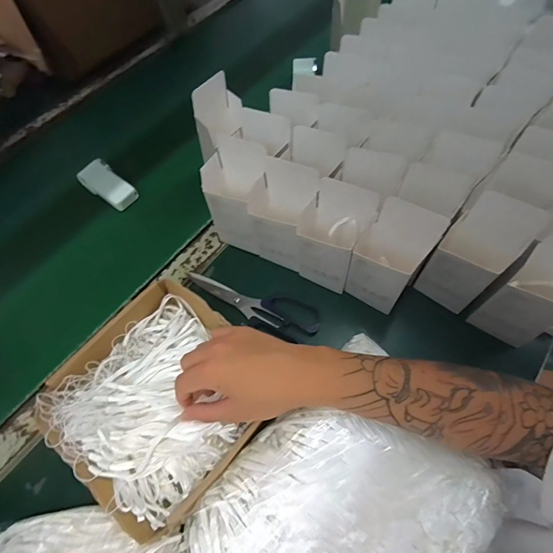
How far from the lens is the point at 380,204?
1.127 ft

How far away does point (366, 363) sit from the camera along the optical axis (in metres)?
0.324

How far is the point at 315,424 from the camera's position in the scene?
1.083 ft

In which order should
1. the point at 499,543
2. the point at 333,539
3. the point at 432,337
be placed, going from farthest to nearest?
the point at 432,337, the point at 499,543, the point at 333,539

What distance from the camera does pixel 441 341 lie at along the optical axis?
480 mm

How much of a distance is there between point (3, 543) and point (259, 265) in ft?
1.266

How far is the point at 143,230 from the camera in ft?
2.011

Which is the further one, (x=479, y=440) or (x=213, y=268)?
(x=213, y=268)

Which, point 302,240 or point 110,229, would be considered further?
point 110,229

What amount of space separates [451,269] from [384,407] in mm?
167

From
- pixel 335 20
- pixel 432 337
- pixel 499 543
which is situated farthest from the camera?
pixel 335 20

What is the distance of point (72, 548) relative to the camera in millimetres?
322

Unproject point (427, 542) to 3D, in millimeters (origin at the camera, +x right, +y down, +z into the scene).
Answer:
(129, 228, 299)

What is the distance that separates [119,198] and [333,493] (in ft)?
1.575

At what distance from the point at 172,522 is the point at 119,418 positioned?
0.375ft

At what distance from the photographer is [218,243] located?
0.496 metres

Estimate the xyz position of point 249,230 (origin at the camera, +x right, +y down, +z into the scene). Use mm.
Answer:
(-33, -56, 433)

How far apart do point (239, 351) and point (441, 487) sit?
8.78 inches

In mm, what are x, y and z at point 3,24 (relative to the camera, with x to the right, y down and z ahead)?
(-504, -465, 645)

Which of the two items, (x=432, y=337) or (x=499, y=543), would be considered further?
(x=432, y=337)

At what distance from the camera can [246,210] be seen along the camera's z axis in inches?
15.41

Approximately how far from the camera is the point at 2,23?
2.121 ft

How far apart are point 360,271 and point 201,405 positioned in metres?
0.217
